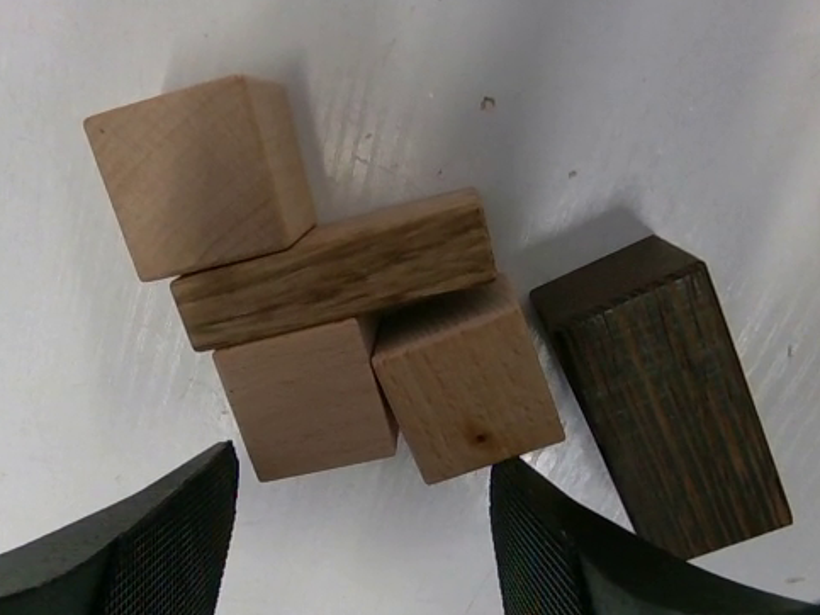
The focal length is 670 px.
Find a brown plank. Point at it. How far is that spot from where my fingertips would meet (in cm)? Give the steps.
Where the fingertips would meet: pixel (359, 458), depth: about 14.9 cm
Brown plank: pixel (338, 269), depth: about 12.0 cm
Forward = object depth - fingertip depth = 12.0 - 14.9 = -2.9 cm
Right of the fingertips: about -0.3 cm
Down from the fingertips: about -3.8 cm
Distance = sqrt(forward^2 + right^2 + down^2) = sqrt((-2.9)^2 + (-0.3)^2 + (-3.8)^2) = 4.8 cm
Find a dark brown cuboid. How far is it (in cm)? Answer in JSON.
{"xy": [661, 393], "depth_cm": 12.3}
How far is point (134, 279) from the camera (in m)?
0.15
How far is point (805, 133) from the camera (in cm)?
13.2
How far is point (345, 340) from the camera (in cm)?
12.3
